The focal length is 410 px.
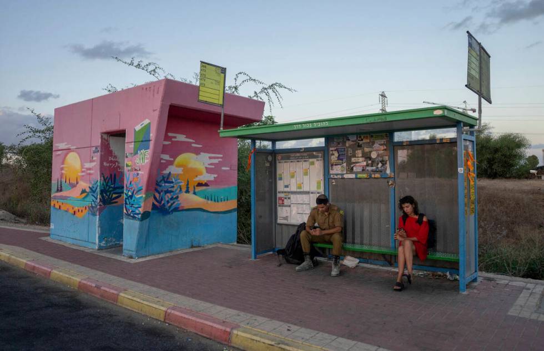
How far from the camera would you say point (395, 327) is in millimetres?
4547

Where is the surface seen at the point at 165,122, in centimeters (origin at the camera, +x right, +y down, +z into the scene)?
(-217, -108, 837)

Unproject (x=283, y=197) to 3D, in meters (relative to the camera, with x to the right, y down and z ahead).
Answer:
(0.25, 0.47, 8.62)

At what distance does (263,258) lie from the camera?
8.38m

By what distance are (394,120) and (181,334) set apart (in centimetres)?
404

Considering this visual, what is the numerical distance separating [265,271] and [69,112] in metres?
7.05

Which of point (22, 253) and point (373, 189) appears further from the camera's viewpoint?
point (22, 253)

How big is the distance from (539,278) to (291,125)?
5494 millimetres

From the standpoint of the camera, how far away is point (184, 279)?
6910mm

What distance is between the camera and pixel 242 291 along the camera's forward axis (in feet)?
20.0

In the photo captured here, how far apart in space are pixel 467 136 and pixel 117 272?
6.33 metres

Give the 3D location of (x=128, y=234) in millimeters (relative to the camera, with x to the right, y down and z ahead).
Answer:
(-3057, 1265, 8727)

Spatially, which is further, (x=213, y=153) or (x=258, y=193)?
(x=213, y=153)

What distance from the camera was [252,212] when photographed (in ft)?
27.0

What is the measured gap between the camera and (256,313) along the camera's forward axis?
5.13m

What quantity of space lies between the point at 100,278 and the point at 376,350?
16.3 ft

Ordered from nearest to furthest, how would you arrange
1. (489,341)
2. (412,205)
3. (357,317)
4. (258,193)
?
(489,341) < (357,317) < (412,205) < (258,193)

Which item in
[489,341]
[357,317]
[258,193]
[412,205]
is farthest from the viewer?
[258,193]

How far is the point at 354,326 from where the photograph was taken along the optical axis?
15.1ft

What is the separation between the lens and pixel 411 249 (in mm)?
6098

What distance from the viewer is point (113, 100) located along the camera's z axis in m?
9.38

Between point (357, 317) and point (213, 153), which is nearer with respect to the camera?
point (357, 317)

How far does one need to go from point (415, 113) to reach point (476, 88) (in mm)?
2101
